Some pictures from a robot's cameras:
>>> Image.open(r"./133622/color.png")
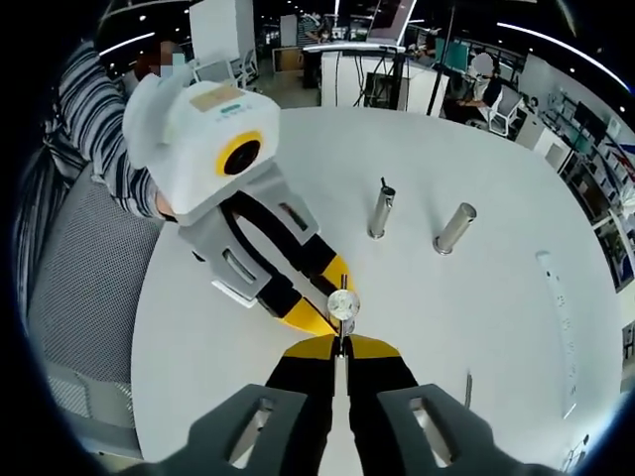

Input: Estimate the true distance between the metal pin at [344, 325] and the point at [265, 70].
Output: about 524.9cm
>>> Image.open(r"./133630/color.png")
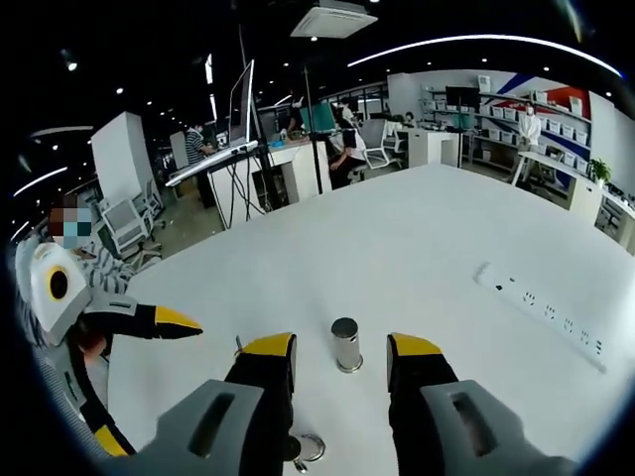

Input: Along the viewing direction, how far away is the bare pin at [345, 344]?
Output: about 14.0cm
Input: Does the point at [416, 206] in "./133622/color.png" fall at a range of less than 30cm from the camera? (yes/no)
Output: yes
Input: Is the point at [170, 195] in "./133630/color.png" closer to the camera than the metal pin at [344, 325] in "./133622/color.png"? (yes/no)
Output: no
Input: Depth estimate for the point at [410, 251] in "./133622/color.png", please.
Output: about 21.6cm
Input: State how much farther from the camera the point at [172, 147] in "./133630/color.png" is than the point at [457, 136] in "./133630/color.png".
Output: about 51.6cm
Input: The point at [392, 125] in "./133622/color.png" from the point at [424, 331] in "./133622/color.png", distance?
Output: about 40.7cm
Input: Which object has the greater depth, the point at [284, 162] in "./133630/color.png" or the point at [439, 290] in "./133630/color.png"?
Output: the point at [284, 162] in "./133630/color.png"
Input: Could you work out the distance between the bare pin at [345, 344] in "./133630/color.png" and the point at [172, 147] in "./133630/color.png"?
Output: about 524.3cm
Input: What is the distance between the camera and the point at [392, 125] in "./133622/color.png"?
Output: about 39.1cm
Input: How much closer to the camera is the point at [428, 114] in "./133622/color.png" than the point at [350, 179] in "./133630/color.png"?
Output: 85.1cm
